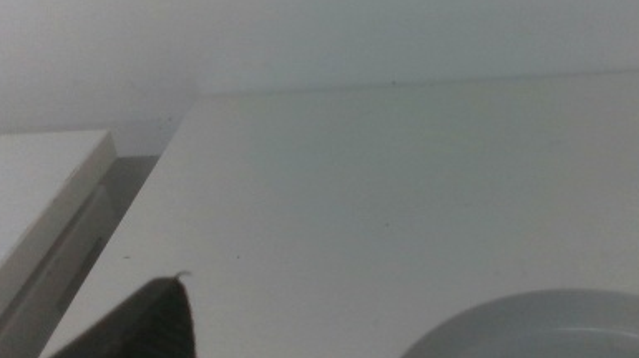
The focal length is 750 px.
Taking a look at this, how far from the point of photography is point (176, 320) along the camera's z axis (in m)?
0.12

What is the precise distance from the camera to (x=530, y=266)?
15.97 inches

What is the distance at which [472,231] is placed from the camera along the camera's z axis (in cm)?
44.2

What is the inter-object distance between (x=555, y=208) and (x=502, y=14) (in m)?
0.20

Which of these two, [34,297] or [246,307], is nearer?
[246,307]

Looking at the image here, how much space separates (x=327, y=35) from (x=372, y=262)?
0.824ft

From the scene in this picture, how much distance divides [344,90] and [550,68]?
0.571ft

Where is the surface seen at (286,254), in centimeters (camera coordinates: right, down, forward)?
(-1.9, 4.4, 44.6)

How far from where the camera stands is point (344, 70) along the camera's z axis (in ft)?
2.07

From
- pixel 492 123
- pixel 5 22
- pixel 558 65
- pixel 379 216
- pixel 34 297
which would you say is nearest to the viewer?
pixel 379 216

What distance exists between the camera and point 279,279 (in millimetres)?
427

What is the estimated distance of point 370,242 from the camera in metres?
0.44

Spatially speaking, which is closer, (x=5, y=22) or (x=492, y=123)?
(x=492, y=123)

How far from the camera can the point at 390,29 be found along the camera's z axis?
0.60 metres

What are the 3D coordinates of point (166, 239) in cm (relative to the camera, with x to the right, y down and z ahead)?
(-9.3, 3.7, 47.7)

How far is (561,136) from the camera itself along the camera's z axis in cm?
52.4

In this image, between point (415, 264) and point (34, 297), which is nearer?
point (415, 264)

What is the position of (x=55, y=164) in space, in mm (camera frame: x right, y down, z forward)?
(-196, -11, 589)

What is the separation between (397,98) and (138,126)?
23.6 cm

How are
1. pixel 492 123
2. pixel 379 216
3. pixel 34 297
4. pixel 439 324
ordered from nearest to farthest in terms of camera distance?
pixel 439 324 < pixel 379 216 < pixel 34 297 < pixel 492 123

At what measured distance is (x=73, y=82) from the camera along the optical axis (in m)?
0.67

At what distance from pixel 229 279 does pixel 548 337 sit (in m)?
0.18

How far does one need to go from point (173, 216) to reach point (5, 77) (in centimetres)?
26.9
